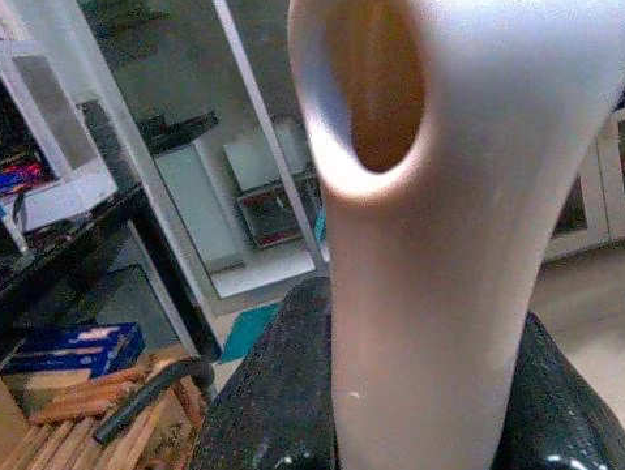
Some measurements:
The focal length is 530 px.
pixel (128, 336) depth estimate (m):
1.295
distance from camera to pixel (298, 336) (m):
0.069
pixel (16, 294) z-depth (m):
1.110
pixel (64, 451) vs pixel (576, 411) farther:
pixel (64, 451)
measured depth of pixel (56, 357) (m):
1.227
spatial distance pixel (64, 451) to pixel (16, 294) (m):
0.358
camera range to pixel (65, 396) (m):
1.052
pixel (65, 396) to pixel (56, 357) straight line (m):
0.204
